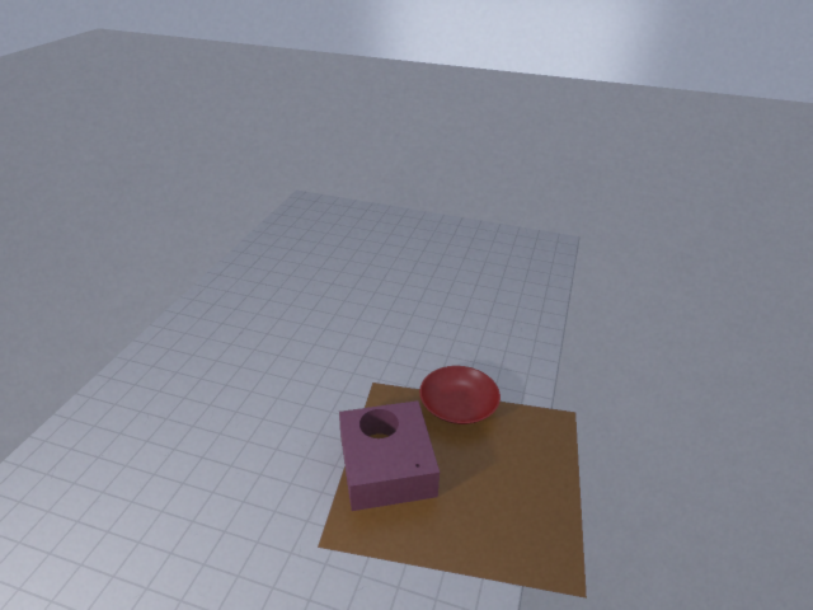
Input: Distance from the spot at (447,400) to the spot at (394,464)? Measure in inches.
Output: 7
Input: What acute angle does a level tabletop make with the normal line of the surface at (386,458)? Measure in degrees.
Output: 90
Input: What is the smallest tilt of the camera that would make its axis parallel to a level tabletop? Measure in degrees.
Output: 36
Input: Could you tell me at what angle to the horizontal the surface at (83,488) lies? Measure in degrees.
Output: 0
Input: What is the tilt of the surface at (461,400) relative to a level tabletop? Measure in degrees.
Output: 0
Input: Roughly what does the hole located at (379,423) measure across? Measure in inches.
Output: 2
